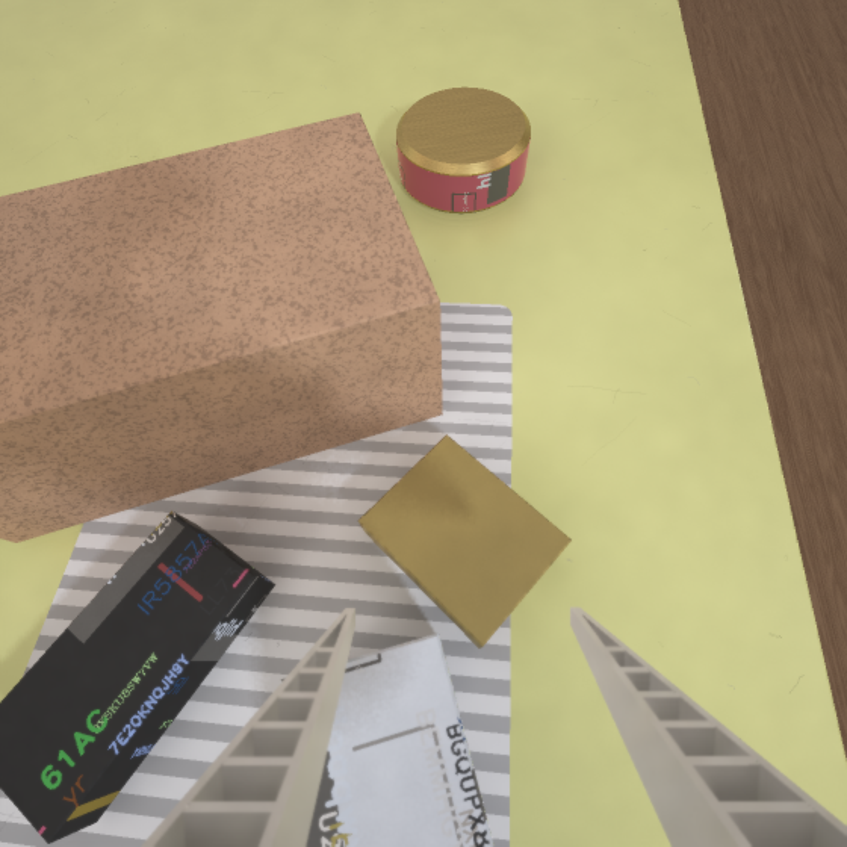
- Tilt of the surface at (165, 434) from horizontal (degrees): 90
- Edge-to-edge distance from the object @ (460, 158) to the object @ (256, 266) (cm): 4.8
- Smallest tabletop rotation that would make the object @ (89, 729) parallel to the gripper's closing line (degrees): 56
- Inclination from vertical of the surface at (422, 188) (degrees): 0
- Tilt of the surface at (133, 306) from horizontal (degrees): 0
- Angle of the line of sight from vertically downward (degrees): 27
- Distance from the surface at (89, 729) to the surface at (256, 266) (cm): 17.7
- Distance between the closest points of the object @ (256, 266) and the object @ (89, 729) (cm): 1.9
